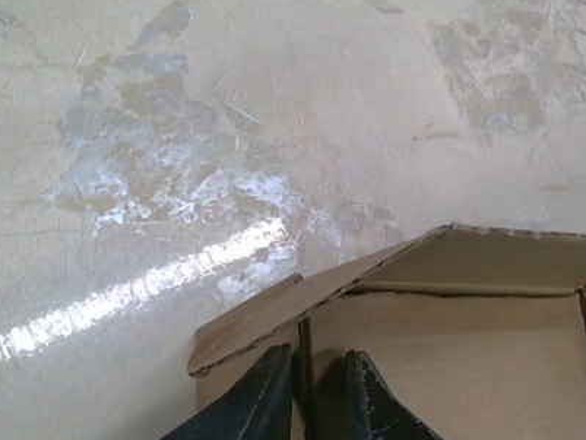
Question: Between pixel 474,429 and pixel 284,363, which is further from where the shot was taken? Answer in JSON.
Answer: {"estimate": "pixel 474,429"}

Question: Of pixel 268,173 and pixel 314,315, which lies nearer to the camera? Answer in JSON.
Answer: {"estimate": "pixel 314,315"}

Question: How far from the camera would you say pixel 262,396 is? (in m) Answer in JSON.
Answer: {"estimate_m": 0.107}

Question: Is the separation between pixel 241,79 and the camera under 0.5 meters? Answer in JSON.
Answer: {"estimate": true}

